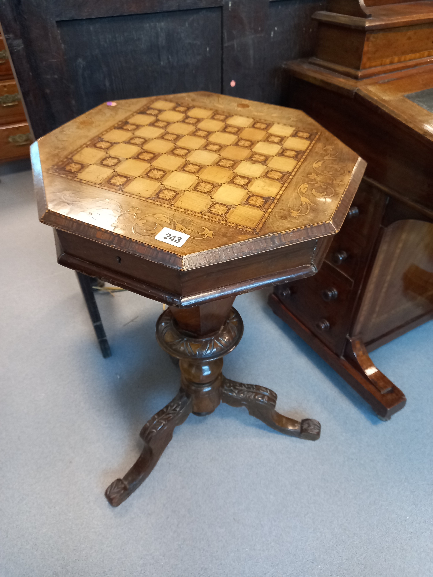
> Range to the scrolled carved foot at column 151, row 446?
Approximately 85.8 cm.
